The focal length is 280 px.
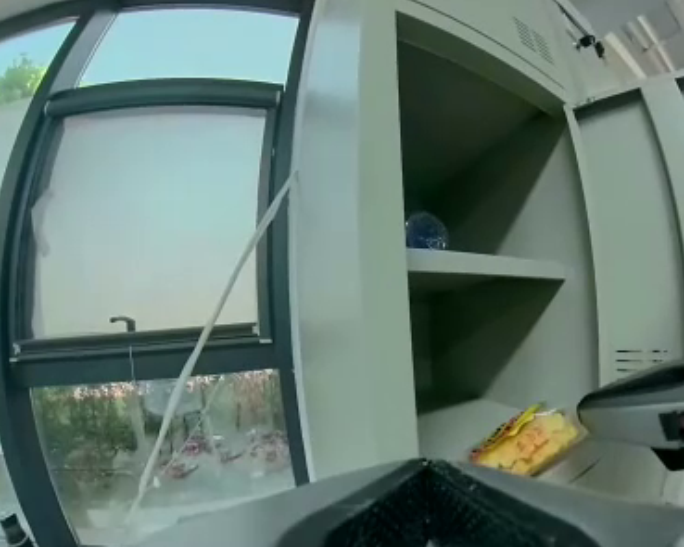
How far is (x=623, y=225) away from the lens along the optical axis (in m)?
0.21

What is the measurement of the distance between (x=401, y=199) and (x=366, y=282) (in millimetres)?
55

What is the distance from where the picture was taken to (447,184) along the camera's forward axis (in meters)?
0.55

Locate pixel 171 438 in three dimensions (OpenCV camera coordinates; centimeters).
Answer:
(-78.2, 66.4, 106.2)

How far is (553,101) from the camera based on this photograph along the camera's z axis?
26.2 cm

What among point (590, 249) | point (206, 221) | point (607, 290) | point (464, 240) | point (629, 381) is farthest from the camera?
point (206, 221)

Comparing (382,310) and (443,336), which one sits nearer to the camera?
(382,310)

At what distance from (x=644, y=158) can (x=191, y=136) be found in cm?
112.1

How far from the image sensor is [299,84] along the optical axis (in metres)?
0.91

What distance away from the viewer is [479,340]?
0.43m

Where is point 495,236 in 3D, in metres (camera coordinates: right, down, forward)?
(0.244, -0.068, 0.410)

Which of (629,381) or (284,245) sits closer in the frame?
(629,381)

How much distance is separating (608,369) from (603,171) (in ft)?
0.77

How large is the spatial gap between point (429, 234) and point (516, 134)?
0.810ft

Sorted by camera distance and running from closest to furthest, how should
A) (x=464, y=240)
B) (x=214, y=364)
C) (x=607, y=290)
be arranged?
(x=607, y=290)
(x=464, y=240)
(x=214, y=364)

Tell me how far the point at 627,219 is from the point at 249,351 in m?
0.84

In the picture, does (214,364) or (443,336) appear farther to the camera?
(214,364)

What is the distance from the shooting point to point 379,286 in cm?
15.5

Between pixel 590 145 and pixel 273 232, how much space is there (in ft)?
2.46

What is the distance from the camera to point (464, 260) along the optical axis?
0.24 meters

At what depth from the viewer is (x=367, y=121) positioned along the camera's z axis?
6.82 inches

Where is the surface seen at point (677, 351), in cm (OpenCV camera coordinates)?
(32.0, 6.3, 13.9)

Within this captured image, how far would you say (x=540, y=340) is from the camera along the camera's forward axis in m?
0.31
